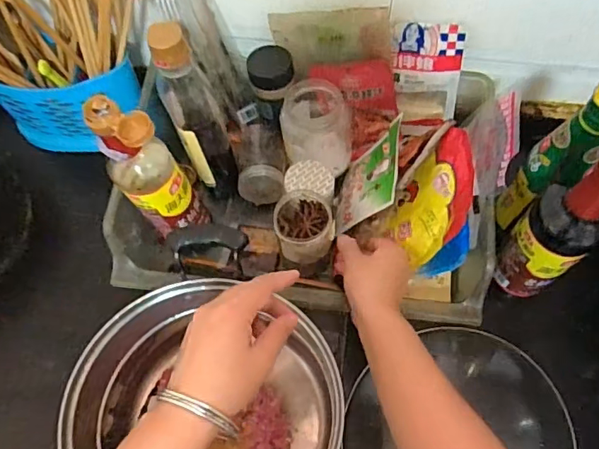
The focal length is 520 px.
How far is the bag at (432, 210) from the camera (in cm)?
55.7
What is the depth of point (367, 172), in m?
0.596
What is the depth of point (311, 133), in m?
0.604
